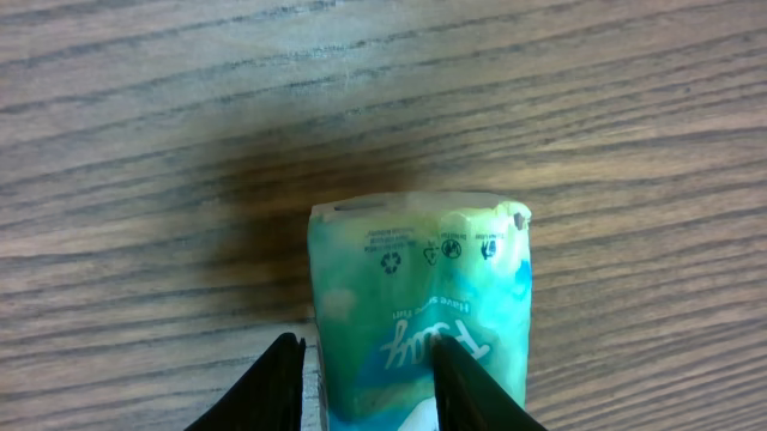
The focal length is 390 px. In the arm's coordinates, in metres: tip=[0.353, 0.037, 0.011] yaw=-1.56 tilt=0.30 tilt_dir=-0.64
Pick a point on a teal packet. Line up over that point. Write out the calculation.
Teal packet: at (420, 253)
Where the gripper would land: (379, 356)
Gap right in the picture ≈ 0.006 m
Gap up in the picture ≈ 0.028 m
Picture right, in the arm's axes = (cos(yaw), sin(yaw)) = (cos(-1.56), sin(-1.56)) = (0.011, -1.000)
Picture up, in the arm's axes = (-sin(yaw), cos(yaw)) = (1.000, 0.011)
Move = gap right × picture right + gap up × picture up = 0.006 × (0.011, -1.000) + 0.028 × (1.000, 0.011) = (0.028, -0.006) m
Goal = tip + move = (0.353, 0.037) + (0.028, -0.006) = (0.381, 0.031) m
Length of the move = √(0.028² + (-0.006)²) = 0.029 m
Lined up to begin with (within 0.02 m)? 0.029 ≥ 0.02, so no
